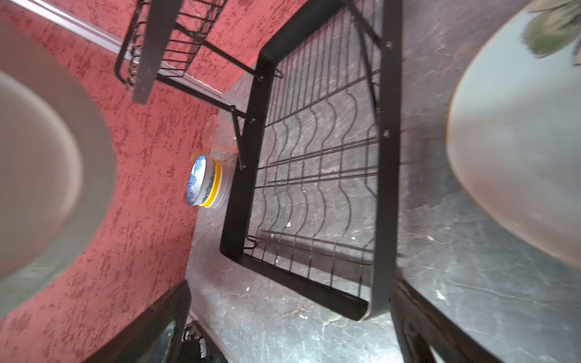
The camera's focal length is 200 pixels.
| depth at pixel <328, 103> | 31.2 centimetres |
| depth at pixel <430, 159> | 20.9 centimetres |
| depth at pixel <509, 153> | 15.6 centimetres |
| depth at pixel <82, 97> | 13.3 centimetres |
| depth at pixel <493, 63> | 16.8 centimetres |
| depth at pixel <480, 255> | 16.6 centimetres |
